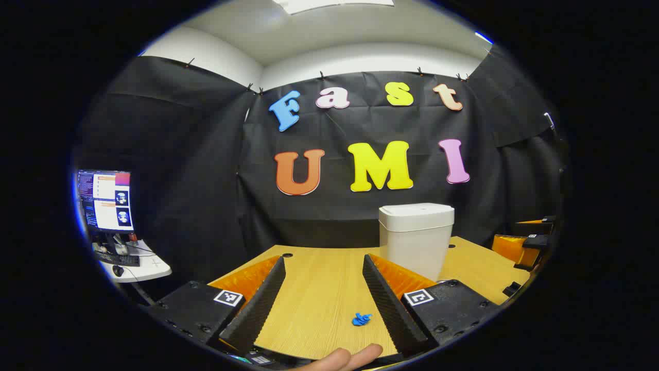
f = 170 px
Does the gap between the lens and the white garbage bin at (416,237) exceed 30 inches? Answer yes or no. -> No.
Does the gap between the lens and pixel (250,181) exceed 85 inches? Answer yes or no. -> No.
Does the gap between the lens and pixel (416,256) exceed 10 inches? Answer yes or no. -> Yes.
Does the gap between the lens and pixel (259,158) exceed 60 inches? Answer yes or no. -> No.
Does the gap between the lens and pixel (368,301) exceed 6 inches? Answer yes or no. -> Yes.
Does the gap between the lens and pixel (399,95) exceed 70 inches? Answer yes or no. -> No.
